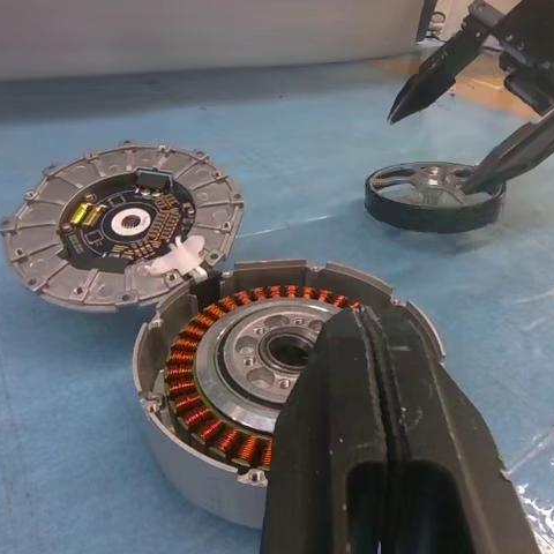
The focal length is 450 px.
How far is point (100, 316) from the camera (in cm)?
19.7
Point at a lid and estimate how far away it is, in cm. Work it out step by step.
Position in the image: (127, 224)
Endpoints: (12, 264), (238, 188)
Apparent size = sqrt((238 - 12)**2 + (264 - 188)**2) = 238 px
Real size ~ 9.4 cm
Depth = focal length * real size / apparent size = 450 * 9.4 / 238 = 17.8 cm
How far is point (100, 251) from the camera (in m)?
0.182
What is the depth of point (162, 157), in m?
0.211
